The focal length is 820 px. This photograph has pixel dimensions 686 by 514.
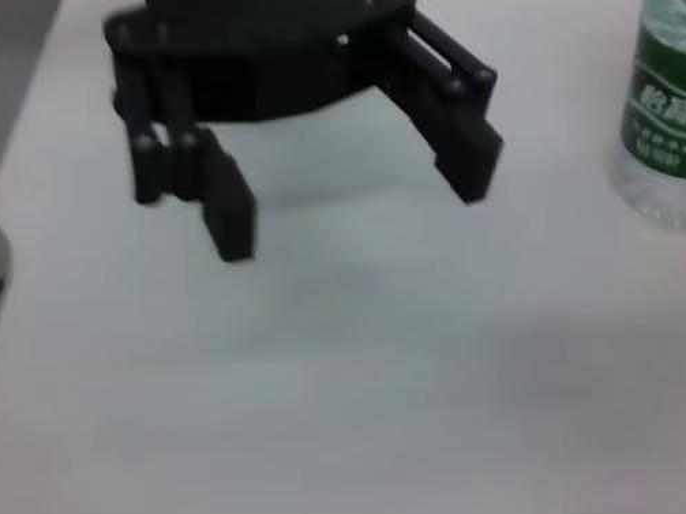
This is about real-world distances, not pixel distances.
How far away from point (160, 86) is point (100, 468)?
0.475ft

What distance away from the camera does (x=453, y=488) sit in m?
0.268

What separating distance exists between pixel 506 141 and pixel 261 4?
19.8 centimetres

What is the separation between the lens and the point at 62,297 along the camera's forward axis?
35.0 cm

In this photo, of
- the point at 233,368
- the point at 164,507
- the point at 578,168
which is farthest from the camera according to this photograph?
the point at 578,168

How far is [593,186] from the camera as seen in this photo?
365 mm

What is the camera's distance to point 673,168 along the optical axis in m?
0.319

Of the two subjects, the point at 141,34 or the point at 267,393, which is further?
the point at 267,393

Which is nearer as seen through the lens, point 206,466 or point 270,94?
point 270,94

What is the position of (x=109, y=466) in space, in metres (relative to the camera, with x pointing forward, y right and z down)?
(0.287, -0.082, 0.074)

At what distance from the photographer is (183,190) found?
20.2cm

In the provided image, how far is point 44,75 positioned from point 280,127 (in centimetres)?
15.9

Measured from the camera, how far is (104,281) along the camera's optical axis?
0.354 metres

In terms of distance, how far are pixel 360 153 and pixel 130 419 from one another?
17.1cm

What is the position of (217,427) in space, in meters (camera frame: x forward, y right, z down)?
(0.295, -0.045, 0.061)

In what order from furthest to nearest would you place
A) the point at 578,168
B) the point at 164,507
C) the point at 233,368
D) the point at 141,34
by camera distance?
the point at 578,168, the point at 233,368, the point at 164,507, the point at 141,34

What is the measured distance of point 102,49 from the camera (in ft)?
1.630

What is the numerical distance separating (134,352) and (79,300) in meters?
0.042

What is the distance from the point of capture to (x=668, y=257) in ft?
1.086

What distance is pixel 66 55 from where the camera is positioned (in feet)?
1.631

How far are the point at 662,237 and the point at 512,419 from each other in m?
0.109

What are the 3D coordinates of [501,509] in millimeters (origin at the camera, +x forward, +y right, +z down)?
(262, 50, 80)

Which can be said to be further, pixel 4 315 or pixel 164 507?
pixel 4 315
